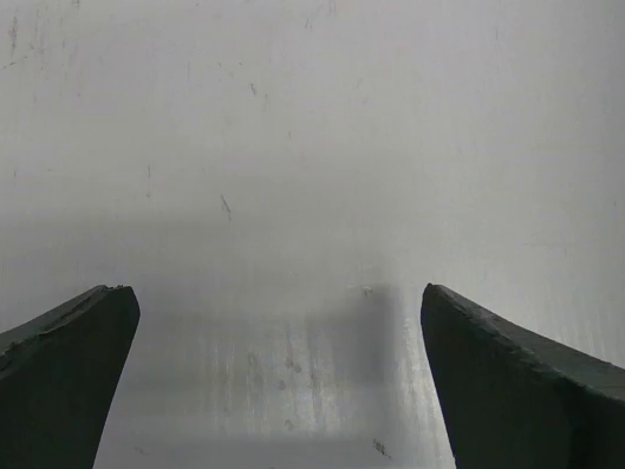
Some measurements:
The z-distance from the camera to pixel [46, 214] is 17.2 centimetres.
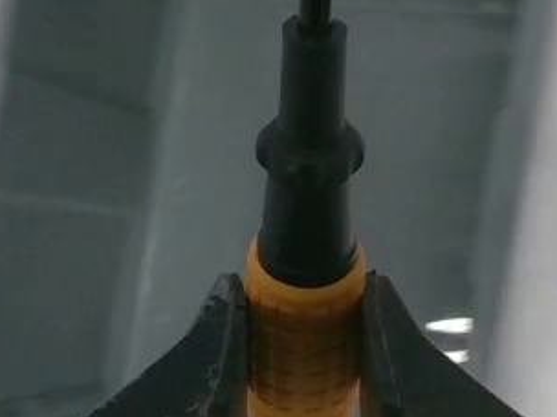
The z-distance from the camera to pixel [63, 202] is 49.8 centimetres.
